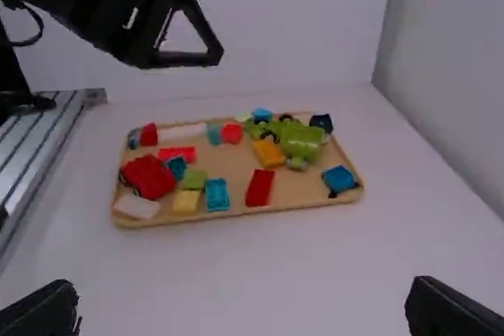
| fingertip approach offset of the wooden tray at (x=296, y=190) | 39.5 cm. |
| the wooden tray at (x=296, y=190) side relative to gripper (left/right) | Right. |
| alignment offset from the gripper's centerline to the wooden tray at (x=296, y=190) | Right by 8.1 cm; down by 18.7 cm. |
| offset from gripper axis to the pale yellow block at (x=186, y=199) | Left by 8.2 cm; down by 18.1 cm. |
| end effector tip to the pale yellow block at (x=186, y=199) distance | 41.0 cm. |
